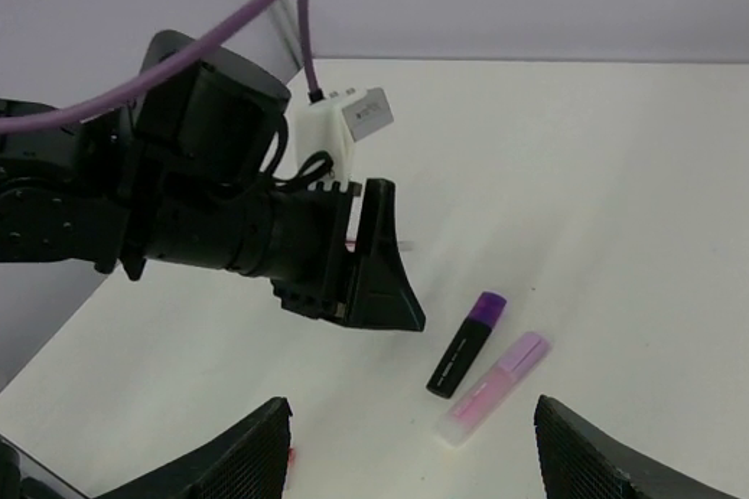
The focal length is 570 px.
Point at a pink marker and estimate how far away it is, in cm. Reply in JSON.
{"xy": [472, 408], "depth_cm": 44.6}
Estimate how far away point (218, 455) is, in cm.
10.5
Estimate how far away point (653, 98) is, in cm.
61.9
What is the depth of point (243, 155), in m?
0.29
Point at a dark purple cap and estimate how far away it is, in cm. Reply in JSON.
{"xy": [488, 307], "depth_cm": 49.7}
